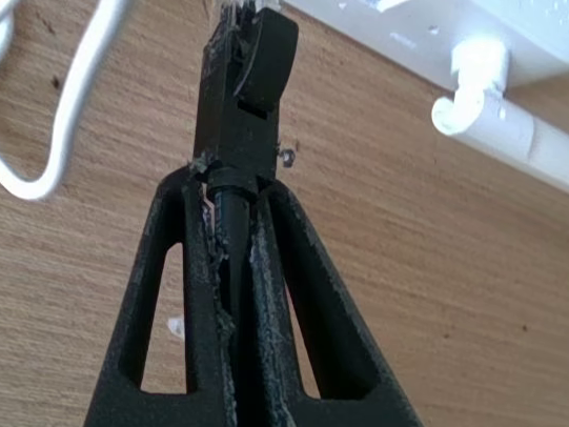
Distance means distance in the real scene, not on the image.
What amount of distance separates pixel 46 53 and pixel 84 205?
33 mm

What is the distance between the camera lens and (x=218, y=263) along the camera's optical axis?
0.101 m

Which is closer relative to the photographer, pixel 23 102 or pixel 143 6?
pixel 23 102

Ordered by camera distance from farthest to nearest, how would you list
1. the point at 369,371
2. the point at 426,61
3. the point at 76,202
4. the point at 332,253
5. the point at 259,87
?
the point at 426,61
the point at 332,253
the point at 76,202
the point at 259,87
the point at 369,371

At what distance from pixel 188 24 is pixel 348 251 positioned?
72mm

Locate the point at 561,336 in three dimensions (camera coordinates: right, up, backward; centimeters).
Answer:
(9.1, -4.1, -24.6)

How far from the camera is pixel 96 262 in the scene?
0.451 feet

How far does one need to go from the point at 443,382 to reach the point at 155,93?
117 millimetres

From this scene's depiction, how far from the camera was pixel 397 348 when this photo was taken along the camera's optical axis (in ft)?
0.632

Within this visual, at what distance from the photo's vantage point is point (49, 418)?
0.417 feet

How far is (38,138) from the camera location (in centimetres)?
13.2

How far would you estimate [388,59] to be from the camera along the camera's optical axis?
206 millimetres

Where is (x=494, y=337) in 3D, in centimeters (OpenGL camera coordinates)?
(6.3, -3.8, -22.3)

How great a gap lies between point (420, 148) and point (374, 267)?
0.136 ft

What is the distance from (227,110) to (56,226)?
0.046m

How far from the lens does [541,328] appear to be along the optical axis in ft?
0.786

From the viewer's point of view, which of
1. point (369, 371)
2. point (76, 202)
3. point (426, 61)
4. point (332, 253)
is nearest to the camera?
point (369, 371)

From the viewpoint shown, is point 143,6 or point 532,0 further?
point 532,0

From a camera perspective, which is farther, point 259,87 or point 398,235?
point 398,235

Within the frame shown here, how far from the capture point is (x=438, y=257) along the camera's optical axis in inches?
8.25

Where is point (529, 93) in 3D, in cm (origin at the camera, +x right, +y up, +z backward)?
(8.3, 4.1, -25.3)

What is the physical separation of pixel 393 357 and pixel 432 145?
6.5 cm

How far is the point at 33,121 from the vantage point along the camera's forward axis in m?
0.131
